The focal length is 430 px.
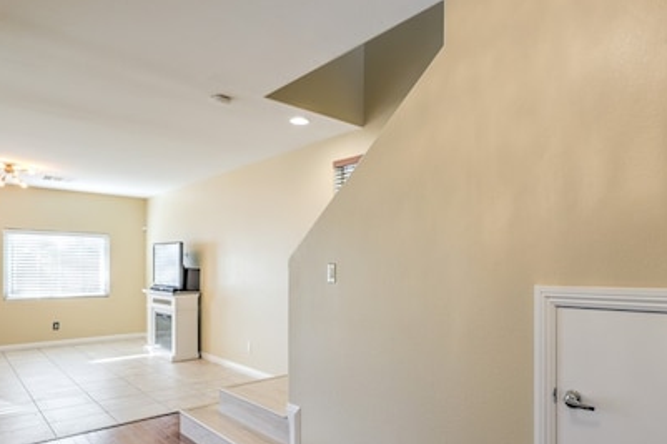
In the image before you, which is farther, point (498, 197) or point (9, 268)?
point (9, 268)

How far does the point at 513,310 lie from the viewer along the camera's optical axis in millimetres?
1620

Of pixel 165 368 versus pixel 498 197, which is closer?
pixel 498 197

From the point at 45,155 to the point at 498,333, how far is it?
5445 mm

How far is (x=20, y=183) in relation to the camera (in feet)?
20.5

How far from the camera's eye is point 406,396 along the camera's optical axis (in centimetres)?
201

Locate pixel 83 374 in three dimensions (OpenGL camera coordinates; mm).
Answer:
(-3035, -1922, -5513)

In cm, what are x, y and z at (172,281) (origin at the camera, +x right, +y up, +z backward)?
(-240, -95, -678)

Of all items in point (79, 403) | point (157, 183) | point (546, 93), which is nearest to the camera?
point (546, 93)

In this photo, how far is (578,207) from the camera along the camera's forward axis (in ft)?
4.84

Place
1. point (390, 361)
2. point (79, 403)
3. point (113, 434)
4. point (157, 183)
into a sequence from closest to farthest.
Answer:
point (390, 361) → point (113, 434) → point (79, 403) → point (157, 183)

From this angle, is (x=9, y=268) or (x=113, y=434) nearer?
(x=113, y=434)

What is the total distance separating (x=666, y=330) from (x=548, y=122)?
842 millimetres

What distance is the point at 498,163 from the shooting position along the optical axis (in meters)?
1.73

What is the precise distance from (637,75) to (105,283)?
8.43 meters

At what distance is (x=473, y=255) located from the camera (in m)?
1.78

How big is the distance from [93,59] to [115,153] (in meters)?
2.50

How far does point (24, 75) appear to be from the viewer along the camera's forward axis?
318cm

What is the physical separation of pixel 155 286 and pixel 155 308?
344 mm

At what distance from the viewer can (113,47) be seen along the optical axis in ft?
9.04

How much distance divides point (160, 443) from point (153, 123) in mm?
2698

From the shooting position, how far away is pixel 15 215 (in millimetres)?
7314

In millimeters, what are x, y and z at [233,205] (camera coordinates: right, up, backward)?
(-1254, 184, -5834)
